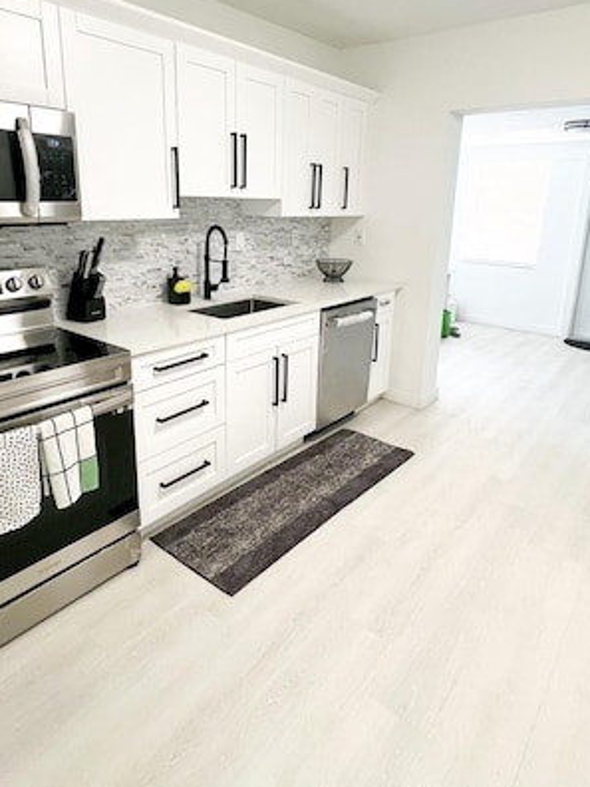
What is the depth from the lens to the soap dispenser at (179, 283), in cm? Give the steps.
Edge pixels: (175, 265), (175, 305)
Actual span across the view ≈ 21.7 cm
Apparent span = 305 − 265 = 40 px
Focal length ≈ 510 px
Distance from the camera = focal length × actual span ÷ apparent span = 510 × 21.7 ÷ 40 = 276.7 cm
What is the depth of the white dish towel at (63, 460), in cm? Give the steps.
Edge pixels: (57, 416), (64, 508)
Actual span across the view ≈ 31.6 cm
Apparent span = √((64 − 57)² + (508 − 416)²) = 92 px
Distance from the camera = focal length × actual span ÷ apparent span = 510 × 31.6 ÷ 92 = 175.2 cm
